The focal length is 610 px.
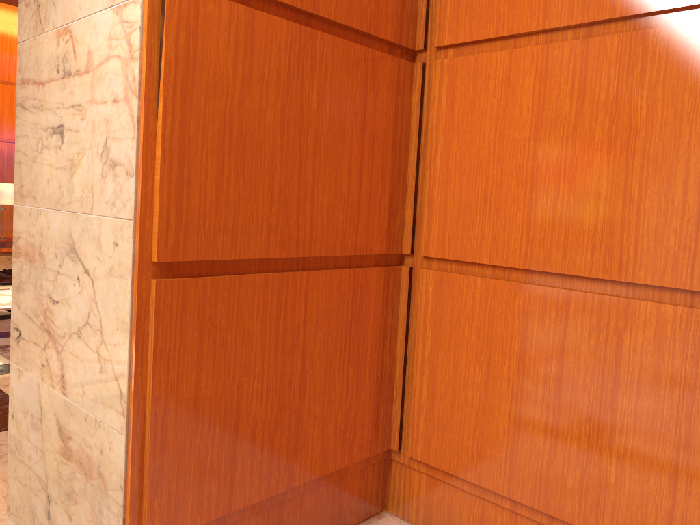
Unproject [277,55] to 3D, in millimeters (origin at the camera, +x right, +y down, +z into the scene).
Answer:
(-226, -567, 1882)

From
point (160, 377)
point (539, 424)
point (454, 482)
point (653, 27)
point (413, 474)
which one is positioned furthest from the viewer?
point (413, 474)

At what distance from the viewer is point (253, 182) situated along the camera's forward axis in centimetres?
186

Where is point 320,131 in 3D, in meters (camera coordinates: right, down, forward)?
(-0.10, -0.36, 2.04)

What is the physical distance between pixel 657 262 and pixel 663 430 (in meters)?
0.49

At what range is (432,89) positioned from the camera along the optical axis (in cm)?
232

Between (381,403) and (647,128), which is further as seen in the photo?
(381,403)

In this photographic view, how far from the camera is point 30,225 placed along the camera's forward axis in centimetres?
216

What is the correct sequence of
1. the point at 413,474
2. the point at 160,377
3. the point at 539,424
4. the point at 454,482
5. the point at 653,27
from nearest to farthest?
the point at 160,377 < the point at 653,27 < the point at 539,424 < the point at 454,482 < the point at 413,474

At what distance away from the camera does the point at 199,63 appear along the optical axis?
169 centimetres

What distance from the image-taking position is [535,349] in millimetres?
2032

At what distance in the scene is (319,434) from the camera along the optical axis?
2160 mm

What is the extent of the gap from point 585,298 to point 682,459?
0.52 m

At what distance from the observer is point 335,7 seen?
80.6 inches

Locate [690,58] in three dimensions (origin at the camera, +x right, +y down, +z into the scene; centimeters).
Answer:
(96, -51, 171)

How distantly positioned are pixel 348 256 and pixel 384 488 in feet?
3.37

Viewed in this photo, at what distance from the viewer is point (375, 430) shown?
94.0 inches

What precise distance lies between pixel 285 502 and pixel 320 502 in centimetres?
18

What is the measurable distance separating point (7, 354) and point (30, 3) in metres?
3.26

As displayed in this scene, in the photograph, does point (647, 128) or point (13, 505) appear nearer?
point (647, 128)

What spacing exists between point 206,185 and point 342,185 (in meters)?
0.55

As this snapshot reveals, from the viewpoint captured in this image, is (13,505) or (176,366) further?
(13,505)

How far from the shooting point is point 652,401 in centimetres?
178
